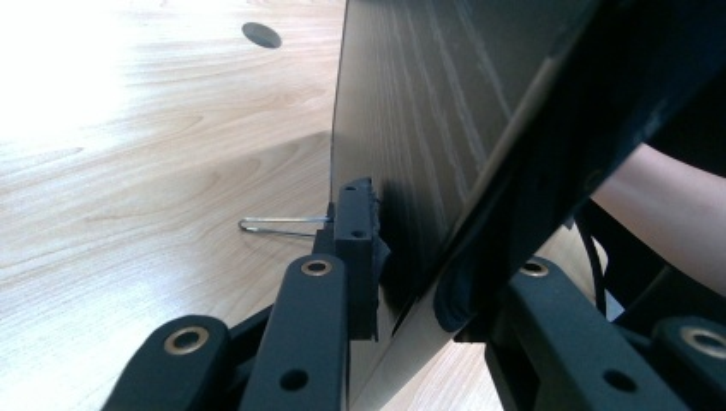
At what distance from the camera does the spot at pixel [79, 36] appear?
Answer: Roughly 328 mm from the viewpoint.
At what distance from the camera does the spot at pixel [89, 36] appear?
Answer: Roughly 333 mm from the viewpoint.
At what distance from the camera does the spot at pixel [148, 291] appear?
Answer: Roughly 236 mm from the viewpoint.
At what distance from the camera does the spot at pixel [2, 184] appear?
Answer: Roughly 233 mm from the viewpoint.
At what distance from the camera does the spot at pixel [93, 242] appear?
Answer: Roughly 238 mm from the viewpoint.
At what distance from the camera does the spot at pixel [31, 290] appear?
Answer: Roughly 209 mm from the viewpoint.
